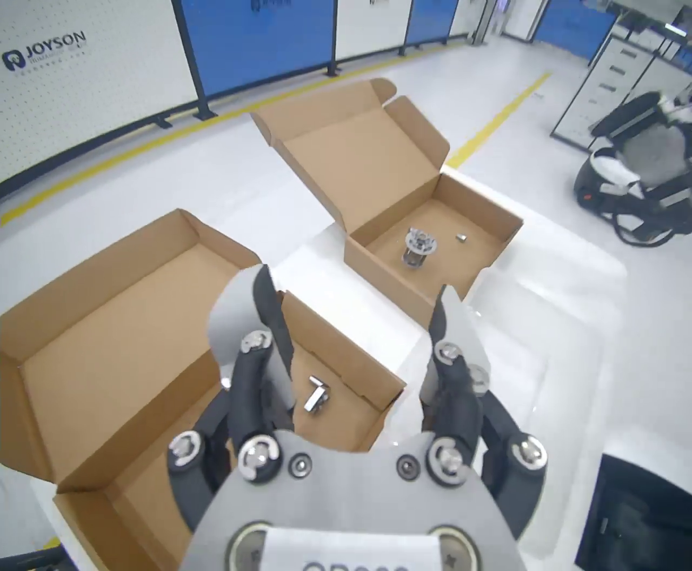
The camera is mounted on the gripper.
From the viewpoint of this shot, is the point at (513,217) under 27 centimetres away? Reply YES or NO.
NO
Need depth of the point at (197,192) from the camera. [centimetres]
Roughly 130.5 centimetres.
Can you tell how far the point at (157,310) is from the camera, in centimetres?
35.4 centimetres, roughly.
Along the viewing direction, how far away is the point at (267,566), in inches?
Close to 1.7 inches.
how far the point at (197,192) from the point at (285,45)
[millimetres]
My estimate is 1420 millimetres.
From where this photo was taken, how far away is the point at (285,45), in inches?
It's 70.8 inches away.
